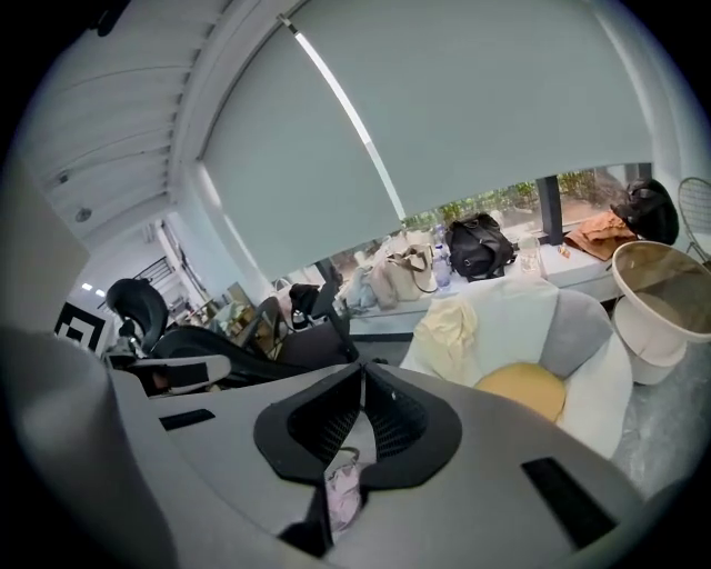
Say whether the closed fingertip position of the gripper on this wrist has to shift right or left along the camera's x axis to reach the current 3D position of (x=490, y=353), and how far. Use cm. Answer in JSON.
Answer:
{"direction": "right", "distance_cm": 50.8}

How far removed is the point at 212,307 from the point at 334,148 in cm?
316.5

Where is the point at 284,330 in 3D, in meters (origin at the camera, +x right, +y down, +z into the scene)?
(-0.725, 0.417, 1.420)

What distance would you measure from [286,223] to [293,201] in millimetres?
220

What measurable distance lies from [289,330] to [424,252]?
133.5 cm

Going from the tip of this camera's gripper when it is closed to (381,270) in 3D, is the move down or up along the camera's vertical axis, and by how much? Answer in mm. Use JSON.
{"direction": "up", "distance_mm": 132}

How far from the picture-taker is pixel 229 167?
115.6cm

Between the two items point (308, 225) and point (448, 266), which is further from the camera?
point (308, 225)

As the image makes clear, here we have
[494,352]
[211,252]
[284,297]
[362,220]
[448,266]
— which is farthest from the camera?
[211,252]

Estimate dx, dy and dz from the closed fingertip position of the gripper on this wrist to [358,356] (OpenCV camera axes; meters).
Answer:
(-0.023, 0.296, 0.678)

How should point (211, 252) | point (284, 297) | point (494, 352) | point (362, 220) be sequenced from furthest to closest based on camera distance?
point (211, 252)
point (284, 297)
point (362, 220)
point (494, 352)

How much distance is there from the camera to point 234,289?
198.9cm

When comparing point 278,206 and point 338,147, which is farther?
point 278,206

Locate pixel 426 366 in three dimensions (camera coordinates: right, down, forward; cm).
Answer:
(23.6, 31.2, 58.9)

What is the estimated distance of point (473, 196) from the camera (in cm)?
68.9

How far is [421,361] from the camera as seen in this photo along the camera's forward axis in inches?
23.85

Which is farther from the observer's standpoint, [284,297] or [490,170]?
[284,297]

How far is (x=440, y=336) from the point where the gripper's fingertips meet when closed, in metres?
0.59

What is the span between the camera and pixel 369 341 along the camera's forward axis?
4.467 feet

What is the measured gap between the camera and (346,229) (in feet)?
3.54

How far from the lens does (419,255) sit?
0.94m

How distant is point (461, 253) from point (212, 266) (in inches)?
118.68

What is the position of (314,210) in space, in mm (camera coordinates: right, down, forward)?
(-345, -518, 1089)

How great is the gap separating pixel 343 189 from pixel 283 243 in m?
0.79

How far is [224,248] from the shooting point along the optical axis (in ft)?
5.08

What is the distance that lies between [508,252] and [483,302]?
0.35 metres

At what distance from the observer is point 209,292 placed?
2.68 metres
